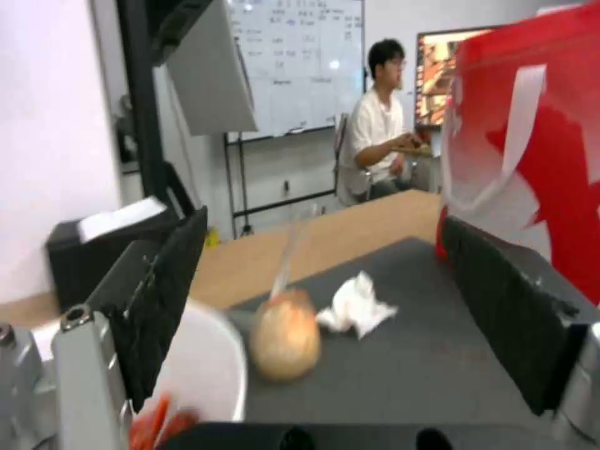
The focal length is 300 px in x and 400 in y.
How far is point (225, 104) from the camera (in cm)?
166.7
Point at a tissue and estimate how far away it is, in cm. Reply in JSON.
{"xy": [355, 308], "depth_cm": 41.1}
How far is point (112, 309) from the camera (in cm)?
7.6
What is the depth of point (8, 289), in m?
0.591
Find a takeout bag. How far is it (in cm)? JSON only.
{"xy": [522, 132], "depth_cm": 32.0}
